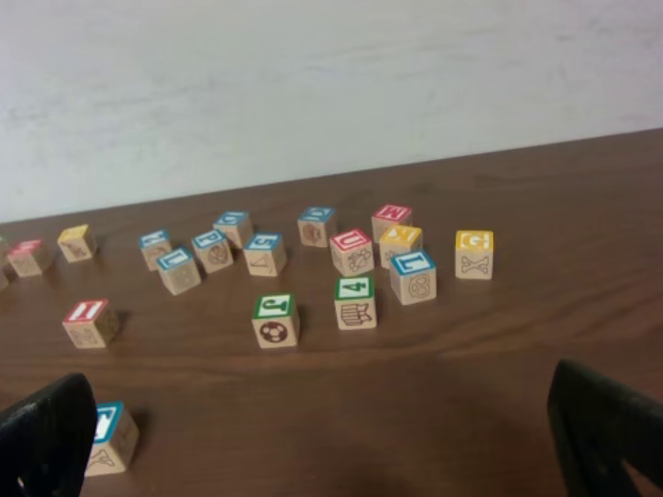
Depth-wise, pixel (573, 104) or pixel (565, 238): which comes first? Pixel (565, 238)
Let me know whether pixel (147, 369) is farther from the camera than 90 centimeters. No
which one closer to camera, pixel (322, 225) or pixel (343, 79)? Pixel (322, 225)
Which is nearer in depth, pixel (605, 443) or pixel (573, 32)? Pixel (605, 443)
